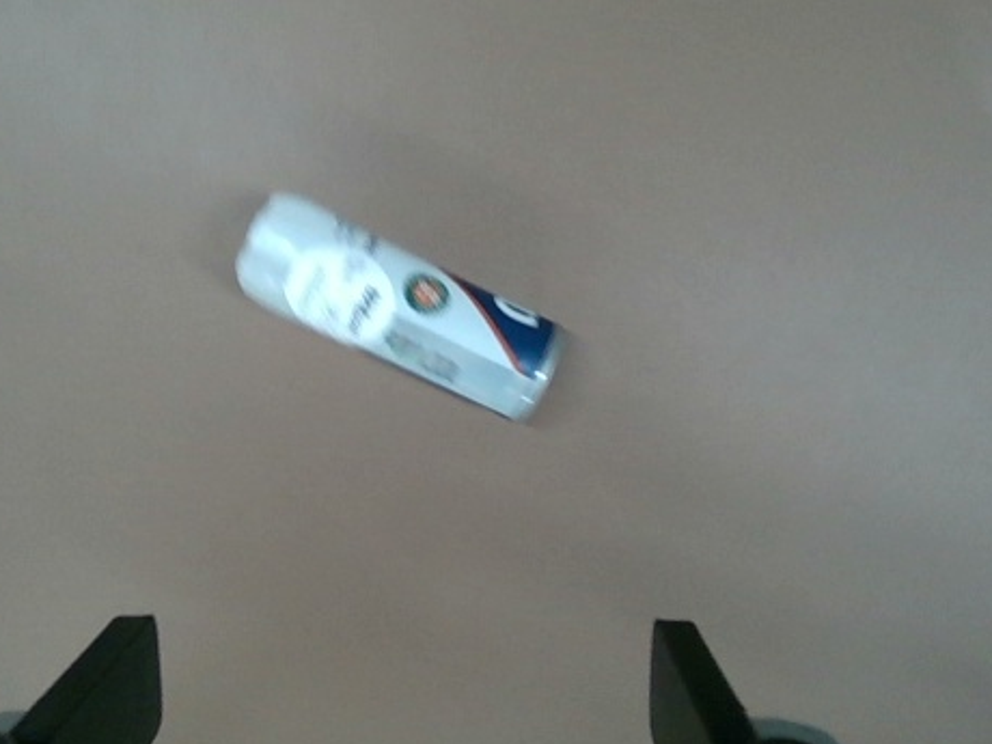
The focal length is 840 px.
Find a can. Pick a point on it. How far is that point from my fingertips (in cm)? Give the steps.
Where the fingertips would meet: at (405, 668), depth ~ 16.4 cm
Can: at (309, 266), depth ~ 53.3 cm
Ahead = object depth - fingertip depth = 53.3 - 16.4 = 36.9 cm
Right of the fingertips ~ -8.4 cm
Down from the fingertips ~ -11.7 cm
Total distance = sqrt(ahead**2 + right**2 + down**2) = sqrt(36.9**2 + (-8.4)**2 + (-11.7)**2) = 39.6 cm
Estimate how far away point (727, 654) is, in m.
0.663
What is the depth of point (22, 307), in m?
0.598
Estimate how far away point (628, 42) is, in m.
0.595
